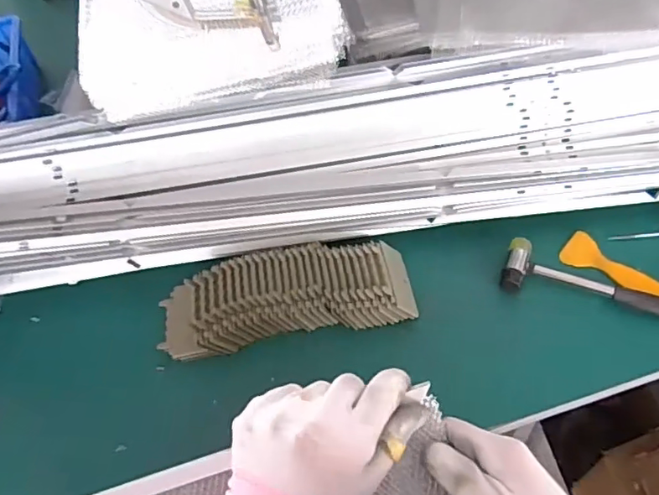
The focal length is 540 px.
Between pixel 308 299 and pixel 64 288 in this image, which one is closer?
pixel 308 299

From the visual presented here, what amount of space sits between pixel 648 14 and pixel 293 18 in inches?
15.03

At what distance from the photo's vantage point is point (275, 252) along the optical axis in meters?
0.588

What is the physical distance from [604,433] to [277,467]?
1.046 metres

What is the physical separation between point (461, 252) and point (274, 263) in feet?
0.709

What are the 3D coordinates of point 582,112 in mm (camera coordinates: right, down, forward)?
(289, -154, 589)

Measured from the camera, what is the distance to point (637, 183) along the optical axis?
0.575m

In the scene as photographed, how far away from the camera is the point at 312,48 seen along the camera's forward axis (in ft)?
1.825

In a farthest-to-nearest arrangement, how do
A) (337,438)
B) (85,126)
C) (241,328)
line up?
(85,126) > (241,328) > (337,438)

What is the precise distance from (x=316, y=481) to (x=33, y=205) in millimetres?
471

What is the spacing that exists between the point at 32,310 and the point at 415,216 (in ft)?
1.487

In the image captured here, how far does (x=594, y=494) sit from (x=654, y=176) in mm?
483

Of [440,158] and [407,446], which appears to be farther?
[440,158]

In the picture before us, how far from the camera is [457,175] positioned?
57.3 cm

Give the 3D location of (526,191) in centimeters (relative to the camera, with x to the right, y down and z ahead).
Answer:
(21.2, -6.0, 56.3)

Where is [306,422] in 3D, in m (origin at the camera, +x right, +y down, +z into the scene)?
(-0.013, 0.099, 0.312)

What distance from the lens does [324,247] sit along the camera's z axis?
1.922 ft

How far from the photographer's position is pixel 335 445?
1.004 feet

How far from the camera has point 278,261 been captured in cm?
58.2

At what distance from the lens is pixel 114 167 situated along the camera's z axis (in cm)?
60.5

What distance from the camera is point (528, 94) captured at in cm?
58.6

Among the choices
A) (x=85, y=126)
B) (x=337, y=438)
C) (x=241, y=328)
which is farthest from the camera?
(x=85, y=126)
